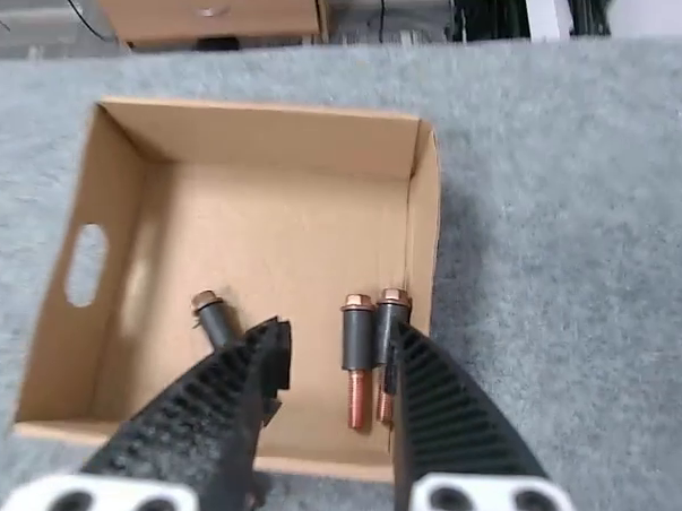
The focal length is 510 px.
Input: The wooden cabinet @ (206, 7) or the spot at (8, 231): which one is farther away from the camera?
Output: The wooden cabinet @ (206, 7)
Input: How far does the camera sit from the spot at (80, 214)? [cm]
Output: 27.5 centimetres
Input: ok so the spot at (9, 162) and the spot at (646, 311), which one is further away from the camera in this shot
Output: The spot at (9, 162)
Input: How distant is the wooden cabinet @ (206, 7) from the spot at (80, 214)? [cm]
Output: 97.9 centimetres
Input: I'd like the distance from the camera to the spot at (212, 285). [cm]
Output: 30.8 centimetres
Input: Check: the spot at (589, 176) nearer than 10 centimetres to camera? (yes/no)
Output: No
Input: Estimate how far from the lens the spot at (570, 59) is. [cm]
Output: 33.5 centimetres
